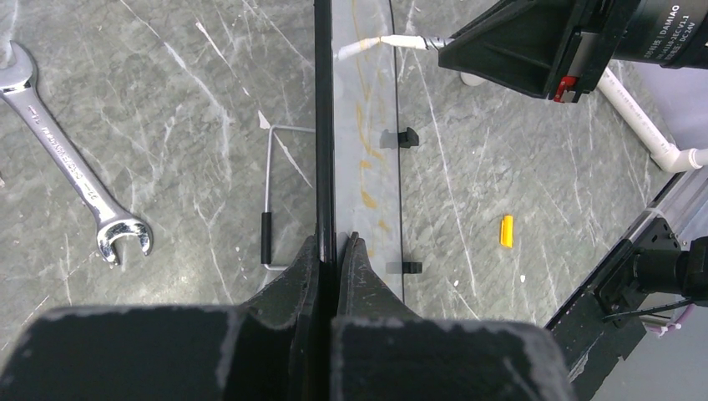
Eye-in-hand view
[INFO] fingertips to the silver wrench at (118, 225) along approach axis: 10.7 cm
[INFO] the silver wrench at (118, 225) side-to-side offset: Left by 20.9 cm
